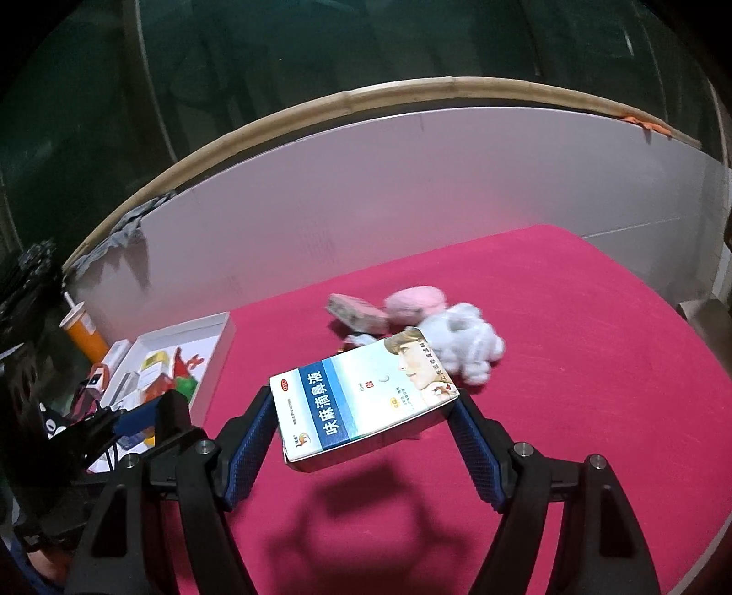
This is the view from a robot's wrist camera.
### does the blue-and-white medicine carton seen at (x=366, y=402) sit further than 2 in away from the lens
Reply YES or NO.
YES

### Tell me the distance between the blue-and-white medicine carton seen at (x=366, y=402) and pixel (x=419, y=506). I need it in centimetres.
15

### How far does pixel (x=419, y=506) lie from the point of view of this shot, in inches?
7

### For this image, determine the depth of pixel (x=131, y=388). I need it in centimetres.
35

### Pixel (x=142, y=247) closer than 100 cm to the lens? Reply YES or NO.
YES

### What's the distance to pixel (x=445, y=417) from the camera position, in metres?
0.11

